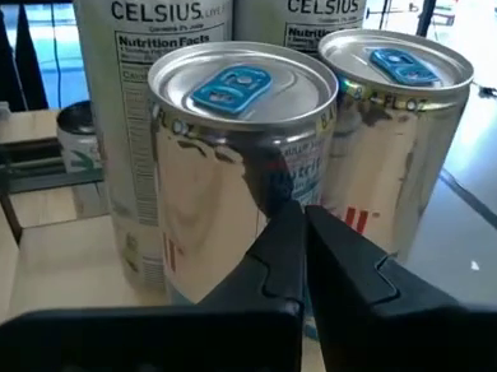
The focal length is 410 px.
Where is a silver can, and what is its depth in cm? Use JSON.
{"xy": [244, 94], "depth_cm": 11.7}
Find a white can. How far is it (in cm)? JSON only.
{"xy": [77, 128], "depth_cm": 31.6}
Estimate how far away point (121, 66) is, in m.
0.14
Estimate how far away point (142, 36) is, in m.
0.13
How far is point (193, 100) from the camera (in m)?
0.12
